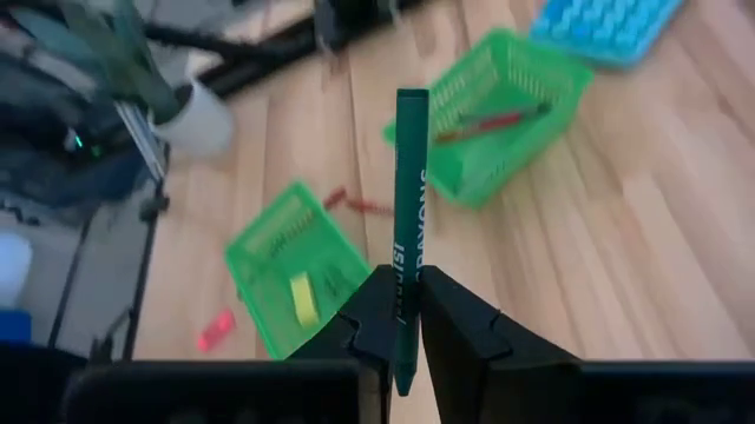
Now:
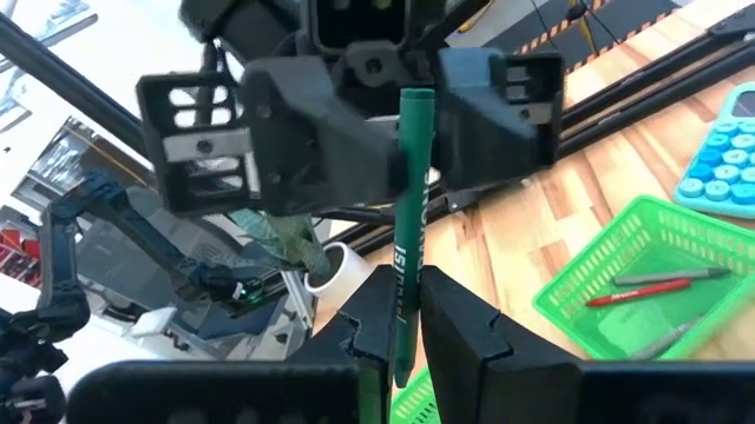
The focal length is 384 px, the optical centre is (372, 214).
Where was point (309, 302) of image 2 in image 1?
[159, 148]
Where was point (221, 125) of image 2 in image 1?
out of view
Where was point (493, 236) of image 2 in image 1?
[359, 76]
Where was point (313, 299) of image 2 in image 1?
[165, 147]
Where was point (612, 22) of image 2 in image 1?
out of view
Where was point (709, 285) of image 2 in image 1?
[535, 119]
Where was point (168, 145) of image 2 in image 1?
out of view
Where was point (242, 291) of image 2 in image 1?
[77, 141]
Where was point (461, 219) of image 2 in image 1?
[329, 58]
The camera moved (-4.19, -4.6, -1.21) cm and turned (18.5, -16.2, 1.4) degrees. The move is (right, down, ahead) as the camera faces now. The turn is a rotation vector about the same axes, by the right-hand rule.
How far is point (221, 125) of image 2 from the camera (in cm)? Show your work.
Match in image 1: out of view, so can't triangulate
Estimated depth: about 15.6 cm
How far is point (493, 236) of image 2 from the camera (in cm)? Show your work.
Match in image 1: (359, 76)
Lens distortion: small
With the camera's turn undone = (359, 76) rotated by (-18.5, 16.2, -1.4) degrees = (466, 203)
Parallax in y = 203 - 236 = -33 px
Pixels from centre = 203 - 214 = -11 px
Depth = (focal length * move down - pixels from centre * move ahead) / parallax = (384 * (-4.6) - (-11) * (-1.21)) / (-33) = (-1766.4 - 13.31) / (-33) = -1779.71 / (-33) = 53.9 cm
